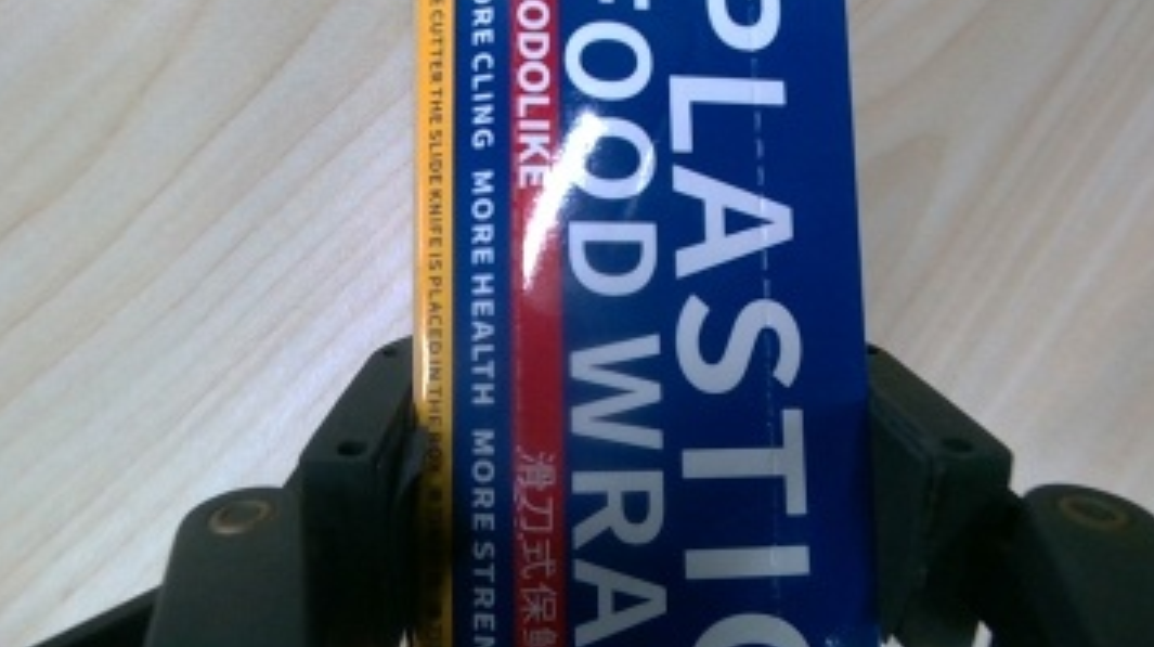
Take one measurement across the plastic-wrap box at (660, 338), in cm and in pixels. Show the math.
Physical size ~ 5.2 cm
Edges: (417, 338), (863, 338)
Size in pixels = 863 - 417 = 446 px
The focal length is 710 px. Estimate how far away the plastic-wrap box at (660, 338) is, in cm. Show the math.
Distance from the camera = focal length * physical size / size in pixels = 710 * 5.2 / 446 = 8.3 cm
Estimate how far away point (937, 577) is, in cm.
7.2
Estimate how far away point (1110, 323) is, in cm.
16.1
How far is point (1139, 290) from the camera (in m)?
0.162
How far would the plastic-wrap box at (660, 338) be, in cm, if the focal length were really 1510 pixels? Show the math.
Distance from the camera = focal length * physical size / size in pixels = 1510 * 5.2 / 446 = 17.6 cm
